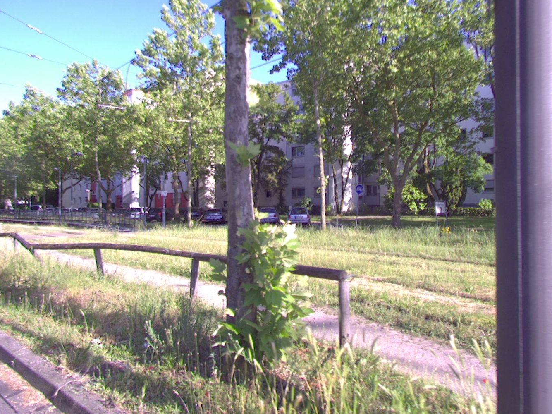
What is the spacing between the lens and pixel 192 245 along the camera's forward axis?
1410 centimetres

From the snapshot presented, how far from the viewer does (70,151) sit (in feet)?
151

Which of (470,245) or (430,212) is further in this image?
(430,212)

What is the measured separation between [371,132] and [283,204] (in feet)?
72.7

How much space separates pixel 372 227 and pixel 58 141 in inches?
1305

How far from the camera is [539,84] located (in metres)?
1.68

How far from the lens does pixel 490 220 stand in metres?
29.9

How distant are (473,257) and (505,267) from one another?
3.60ft

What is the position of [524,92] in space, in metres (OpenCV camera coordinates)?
(1.09, -0.49, 1.74)

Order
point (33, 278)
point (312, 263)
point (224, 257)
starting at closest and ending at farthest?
point (33, 278), point (312, 263), point (224, 257)

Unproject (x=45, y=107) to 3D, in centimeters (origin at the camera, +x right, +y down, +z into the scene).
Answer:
(-2137, -902, 3993)

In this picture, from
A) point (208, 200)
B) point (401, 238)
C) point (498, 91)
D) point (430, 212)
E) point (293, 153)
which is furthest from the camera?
point (208, 200)

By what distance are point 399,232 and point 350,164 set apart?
26.4 m

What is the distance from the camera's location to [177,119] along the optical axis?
1528 inches

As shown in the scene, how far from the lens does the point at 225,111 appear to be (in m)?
3.28

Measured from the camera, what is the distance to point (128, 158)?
43703 mm

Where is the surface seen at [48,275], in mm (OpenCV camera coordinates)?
(-3801, 1122, 7232)

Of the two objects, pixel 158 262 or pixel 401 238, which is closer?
pixel 158 262

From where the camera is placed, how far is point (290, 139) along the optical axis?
49.0m

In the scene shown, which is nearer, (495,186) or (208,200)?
(495,186)

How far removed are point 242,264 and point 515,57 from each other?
27.2 feet

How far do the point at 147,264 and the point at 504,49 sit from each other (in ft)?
30.5

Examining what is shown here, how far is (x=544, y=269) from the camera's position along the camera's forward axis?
8728 mm
